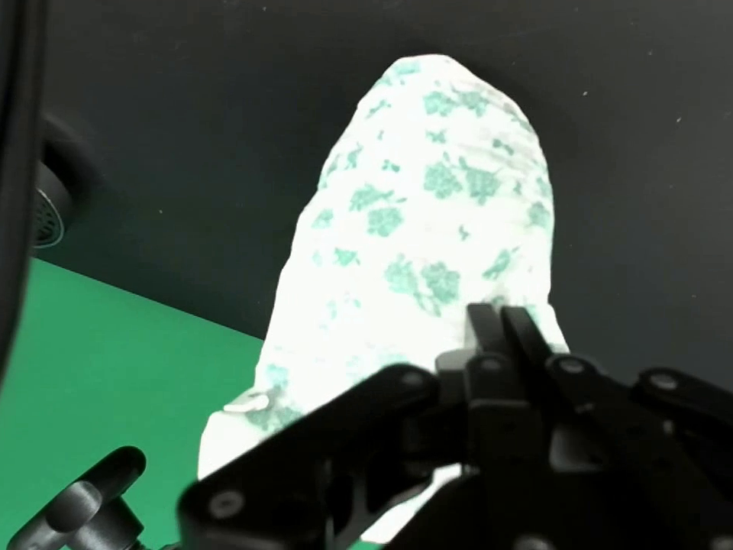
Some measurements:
Prompt: How far away does the point at column 230, row 383 sit from the point where this was shot, in cm?
Response: 51.0 cm.

Prompt: Judging from the image, how far is the point at column 456, row 211 from the point at column 437, row 231, in cm?
Response: 0.9 cm.

Prompt: Check the photo: how much farther is the point at column 339, row 96 than the towel at column 410, row 229, in cm?
Response: 11.3 cm.

Prompt: Find the distance between the point at column 456, row 211 and the camera. In cm, please.
Response: 18.0 cm.

Prompt: What depth does the camera see the point at column 92, row 272 at, in cm?
Response: 48.2 cm.

